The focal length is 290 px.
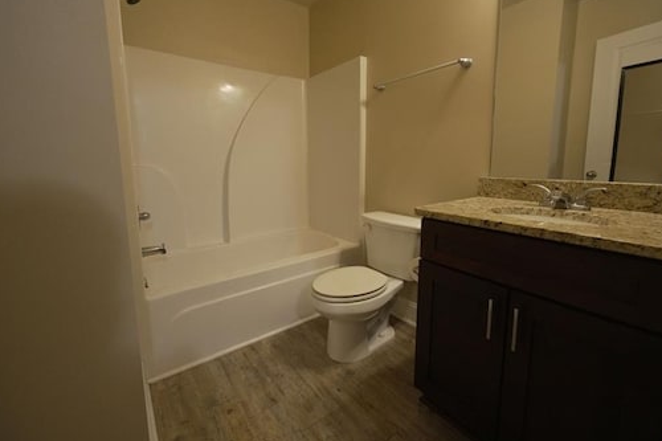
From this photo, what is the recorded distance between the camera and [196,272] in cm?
213

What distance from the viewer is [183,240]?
2.12m

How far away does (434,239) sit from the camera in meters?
1.10

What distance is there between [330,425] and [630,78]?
175cm

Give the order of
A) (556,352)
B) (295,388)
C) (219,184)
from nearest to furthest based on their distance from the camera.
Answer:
(556,352)
(295,388)
(219,184)

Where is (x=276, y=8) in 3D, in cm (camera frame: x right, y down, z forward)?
(-45, -173, 225)

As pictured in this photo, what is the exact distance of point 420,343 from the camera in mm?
1214

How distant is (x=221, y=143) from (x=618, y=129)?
88.5 inches

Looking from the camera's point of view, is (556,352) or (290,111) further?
(290,111)

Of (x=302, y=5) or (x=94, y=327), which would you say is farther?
(x=302, y=5)

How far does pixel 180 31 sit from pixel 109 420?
2.21 meters

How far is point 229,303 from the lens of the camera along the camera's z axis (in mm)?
1661

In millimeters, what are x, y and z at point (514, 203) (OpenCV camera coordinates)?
(827, -85, 1305)

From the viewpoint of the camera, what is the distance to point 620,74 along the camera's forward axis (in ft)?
3.46

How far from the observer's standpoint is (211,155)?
2.17 m

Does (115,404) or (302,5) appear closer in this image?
(115,404)

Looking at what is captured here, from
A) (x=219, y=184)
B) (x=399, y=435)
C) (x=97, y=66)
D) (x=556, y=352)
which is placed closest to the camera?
(x=97, y=66)

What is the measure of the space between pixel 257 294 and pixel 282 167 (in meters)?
1.18

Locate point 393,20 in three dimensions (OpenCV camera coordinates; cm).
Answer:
(39, -126, 173)

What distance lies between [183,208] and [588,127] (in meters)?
2.32

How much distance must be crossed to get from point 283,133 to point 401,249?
1.46 metres

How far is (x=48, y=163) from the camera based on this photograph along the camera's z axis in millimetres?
499

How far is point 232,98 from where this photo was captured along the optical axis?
2170 mm
